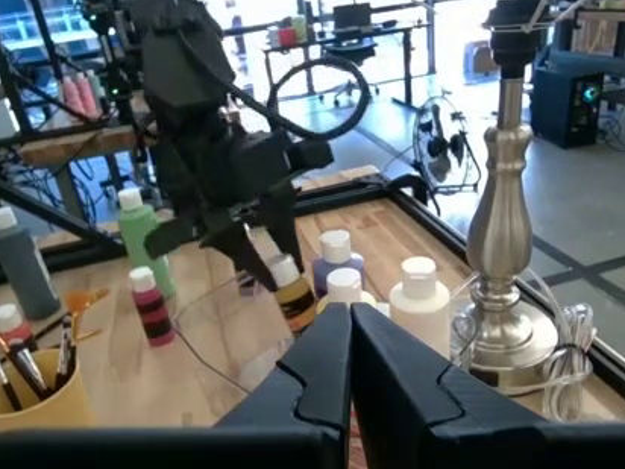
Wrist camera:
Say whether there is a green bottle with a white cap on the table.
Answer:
Yes, a green bottle with a white cap is on the table.
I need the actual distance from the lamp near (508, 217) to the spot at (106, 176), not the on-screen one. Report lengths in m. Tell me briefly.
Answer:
About 1.95 m apart.
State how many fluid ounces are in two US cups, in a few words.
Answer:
16 US fluid ounces
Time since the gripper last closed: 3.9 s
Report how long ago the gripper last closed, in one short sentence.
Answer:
The gripper last closed 3.9 s ago.
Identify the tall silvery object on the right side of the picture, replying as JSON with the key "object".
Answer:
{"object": "lamp base"}
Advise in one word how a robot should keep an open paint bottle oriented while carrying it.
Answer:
Upright
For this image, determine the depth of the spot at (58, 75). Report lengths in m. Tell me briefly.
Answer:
Looks like 2.23 m.
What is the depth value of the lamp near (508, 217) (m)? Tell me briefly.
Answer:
Looks like 0.45 m.
